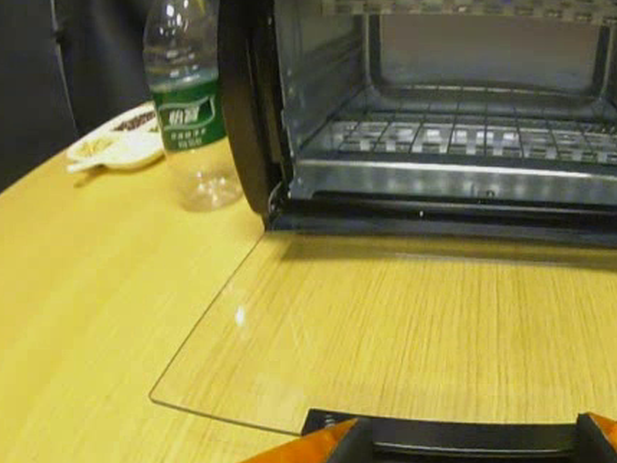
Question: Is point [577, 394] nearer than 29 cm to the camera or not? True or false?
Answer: true

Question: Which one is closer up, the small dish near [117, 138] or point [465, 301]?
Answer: The closer one is point [465, 301].

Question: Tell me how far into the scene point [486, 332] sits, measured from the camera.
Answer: I'd estimate 20.8 cm.

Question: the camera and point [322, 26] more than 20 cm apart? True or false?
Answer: true

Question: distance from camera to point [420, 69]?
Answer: The camera is 42.4 cm from point [420, 69].

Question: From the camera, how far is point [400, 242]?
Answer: 28.7 cm.

